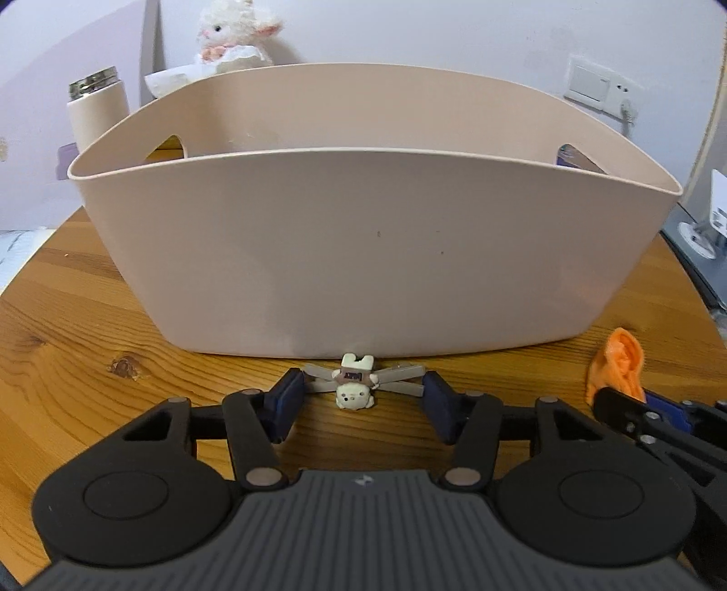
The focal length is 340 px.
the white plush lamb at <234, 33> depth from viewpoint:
37.6cm
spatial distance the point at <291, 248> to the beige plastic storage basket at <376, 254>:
2.8cm
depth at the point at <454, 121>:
25.7cm
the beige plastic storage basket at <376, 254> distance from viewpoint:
11.0cm
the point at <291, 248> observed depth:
10.6cm
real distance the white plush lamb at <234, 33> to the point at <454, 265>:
52.3cm
